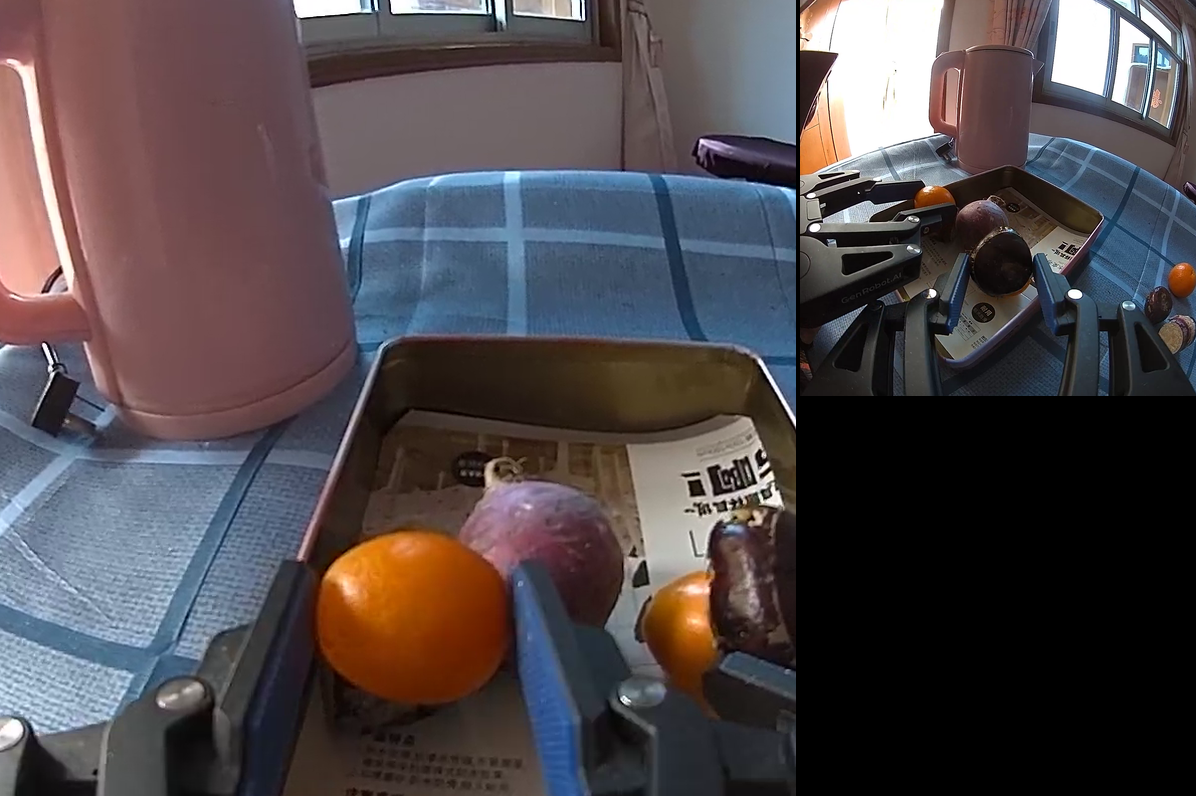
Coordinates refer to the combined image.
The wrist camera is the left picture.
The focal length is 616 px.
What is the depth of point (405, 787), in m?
0.136
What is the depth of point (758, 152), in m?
1.661
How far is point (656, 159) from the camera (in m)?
2.118
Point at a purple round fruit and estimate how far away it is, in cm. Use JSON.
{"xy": [547, 541], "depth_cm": 14.1}
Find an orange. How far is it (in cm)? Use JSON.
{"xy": [411, 616], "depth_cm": 10.9}
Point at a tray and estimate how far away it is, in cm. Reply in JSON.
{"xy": [562, 360], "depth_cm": 23.1}
